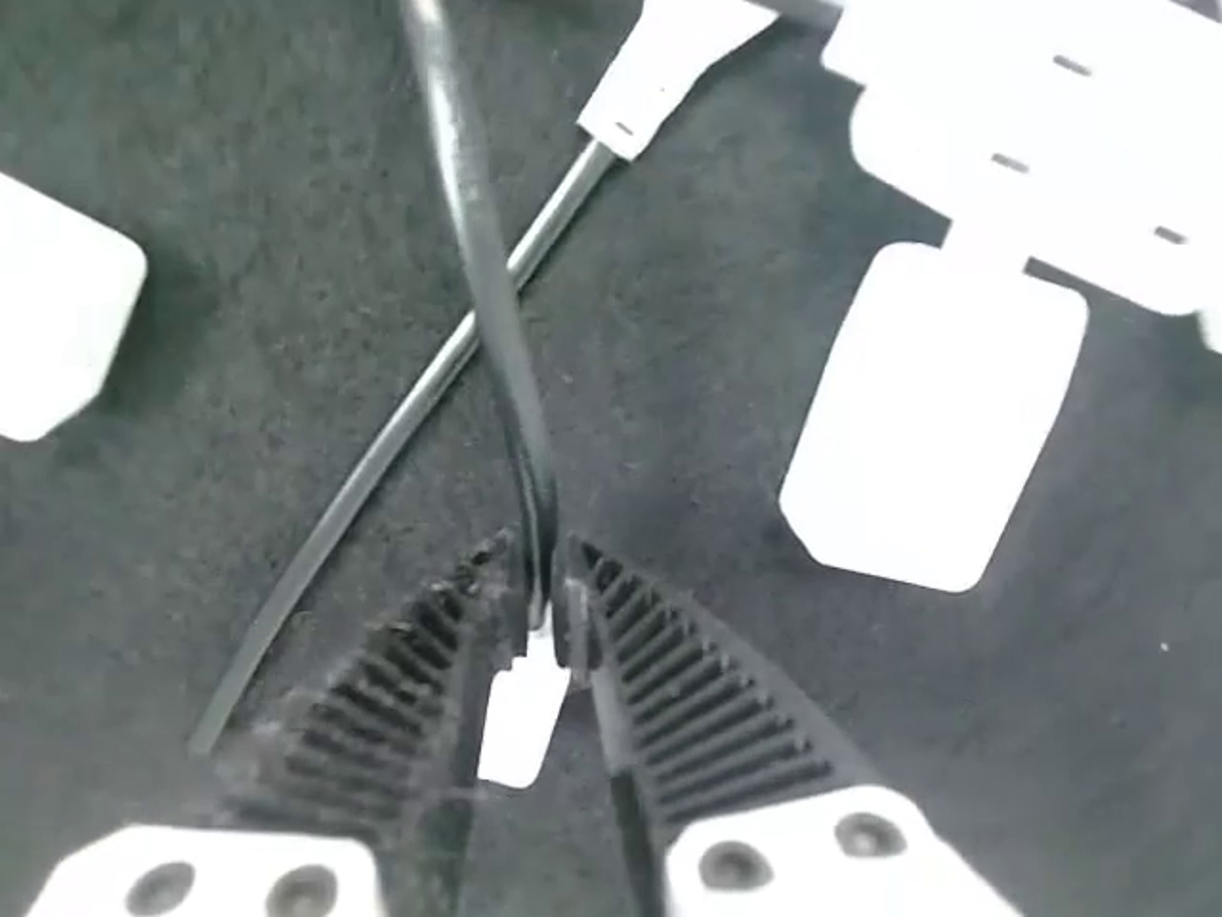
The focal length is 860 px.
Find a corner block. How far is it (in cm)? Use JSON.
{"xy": [58, 308], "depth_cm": 13.1}
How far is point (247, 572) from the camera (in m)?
0.15
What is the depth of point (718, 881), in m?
0.07
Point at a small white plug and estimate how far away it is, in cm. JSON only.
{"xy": [520, 723], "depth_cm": 16.9}
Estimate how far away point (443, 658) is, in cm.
10.2
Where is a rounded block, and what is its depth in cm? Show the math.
Position in the image: (936, 440)
Opposite edges: (873, 574), (988, 264)
Size in the image = sqrt((988 - 873)**2 + (574 - 264)**2) = 331 px
Actual size ~ 5.6 cm
Depth = focal length * actual size / size in the image = 860 * 5.6 / 331 = 14.5 cm
